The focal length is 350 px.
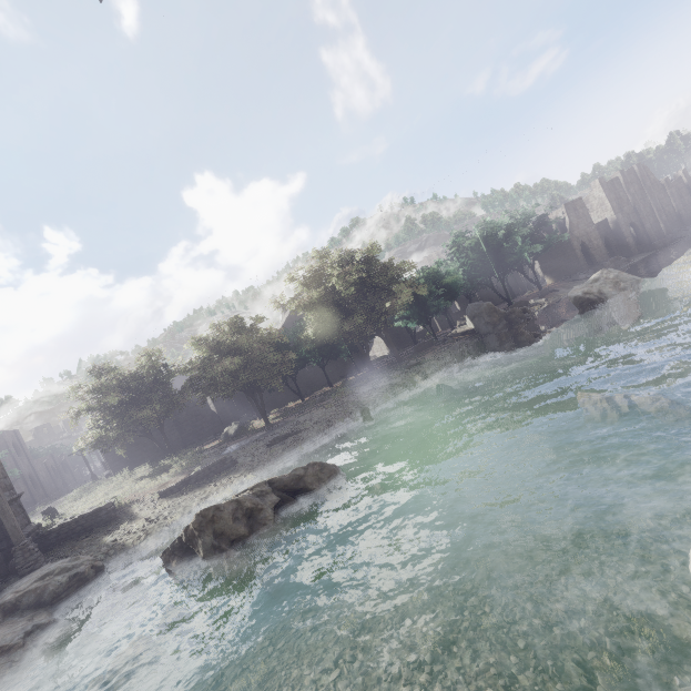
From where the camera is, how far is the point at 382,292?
3109 centimetres

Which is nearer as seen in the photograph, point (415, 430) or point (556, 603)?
point (556, 603)

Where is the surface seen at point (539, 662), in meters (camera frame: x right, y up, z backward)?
(2.82, -4.62, -5.13)

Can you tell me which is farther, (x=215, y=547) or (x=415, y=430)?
(x=415, y=430)

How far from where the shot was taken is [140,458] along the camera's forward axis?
3196cm

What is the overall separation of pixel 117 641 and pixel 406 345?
47.9 m

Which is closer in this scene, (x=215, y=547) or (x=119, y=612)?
(x=215, y=547)

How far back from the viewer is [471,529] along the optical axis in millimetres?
8661

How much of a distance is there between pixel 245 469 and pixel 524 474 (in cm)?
1367

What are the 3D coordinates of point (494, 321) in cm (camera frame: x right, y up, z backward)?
(1412, 225, -3389)

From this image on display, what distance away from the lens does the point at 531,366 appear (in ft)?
70.0

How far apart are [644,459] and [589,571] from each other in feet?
13.1

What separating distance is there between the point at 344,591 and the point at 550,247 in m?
57.8

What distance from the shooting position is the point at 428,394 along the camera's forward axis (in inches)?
872

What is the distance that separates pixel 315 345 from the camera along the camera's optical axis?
37.1m

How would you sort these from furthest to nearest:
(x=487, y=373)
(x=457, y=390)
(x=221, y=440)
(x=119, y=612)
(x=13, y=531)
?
(x=221, y=440)
(x=487, y=373)
(x=457, y=390)
(x=13, y=531)
(x=119, y=612)

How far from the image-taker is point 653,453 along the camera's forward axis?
8.82 metres

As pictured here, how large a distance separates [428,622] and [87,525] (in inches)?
672

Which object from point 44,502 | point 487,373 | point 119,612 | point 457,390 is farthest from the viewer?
point 44,502

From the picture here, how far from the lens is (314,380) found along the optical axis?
44832 mm

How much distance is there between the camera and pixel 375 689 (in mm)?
5404

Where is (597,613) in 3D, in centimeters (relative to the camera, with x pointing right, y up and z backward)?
(398, -425, -560)

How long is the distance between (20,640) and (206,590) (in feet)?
15.1
